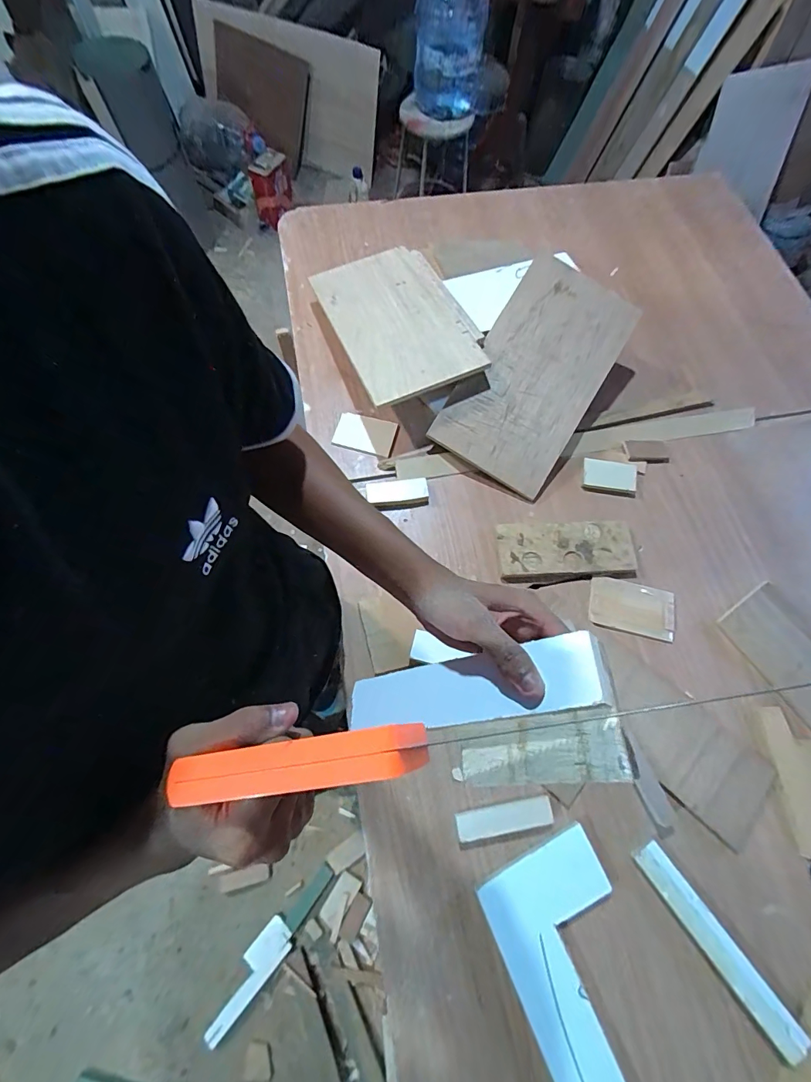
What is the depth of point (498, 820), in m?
0.621
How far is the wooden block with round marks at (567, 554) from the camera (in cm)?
77.1
